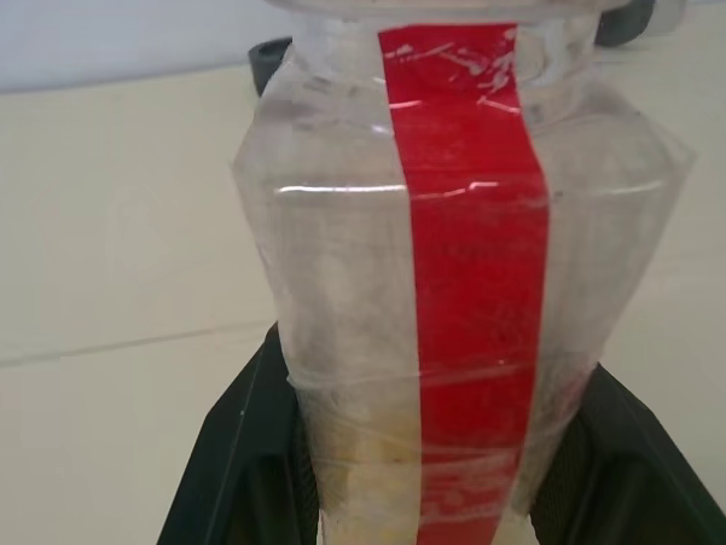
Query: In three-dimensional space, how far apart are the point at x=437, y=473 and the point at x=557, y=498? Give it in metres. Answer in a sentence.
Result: The distance of the point at x=437, y=473 from the point at x=557, y=498 is about 0.018 m.
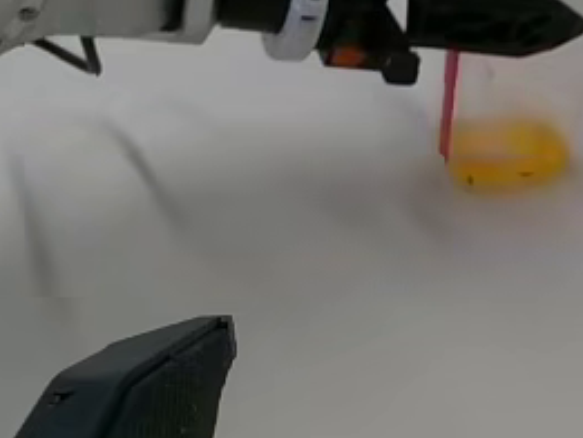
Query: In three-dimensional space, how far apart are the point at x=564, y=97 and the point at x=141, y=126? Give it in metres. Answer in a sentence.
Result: The distance of the point at x=564, y=97 from the point at x=141, y=126 is about 0.187 m.
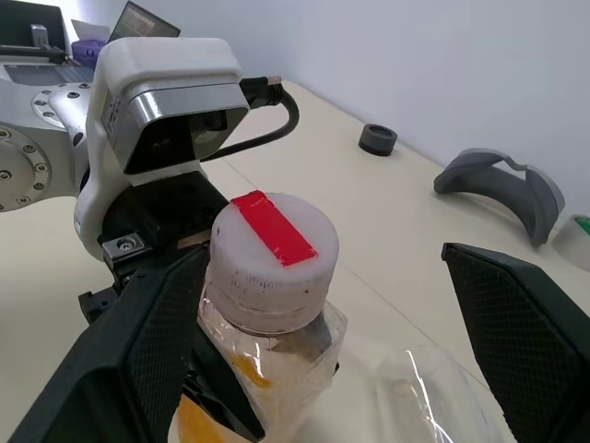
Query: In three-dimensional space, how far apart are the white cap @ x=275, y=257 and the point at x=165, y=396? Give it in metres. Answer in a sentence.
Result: The distance of the white cap @ x=275, y=257 from the point at x=165, y=396 is about 0.048 m.
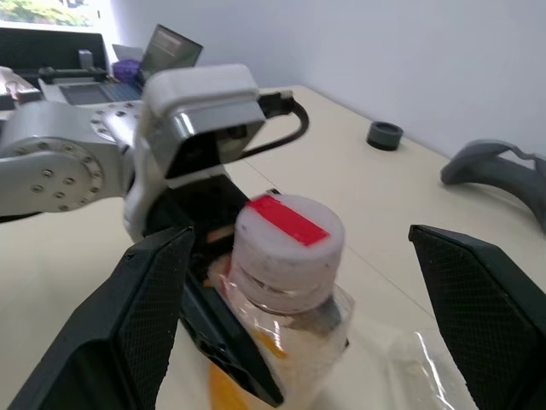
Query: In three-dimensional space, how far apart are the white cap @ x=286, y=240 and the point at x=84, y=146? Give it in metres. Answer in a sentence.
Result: The distance of the white cap @ x=286, y=240 from the point at x=84, y=146 is about 0.129 m.
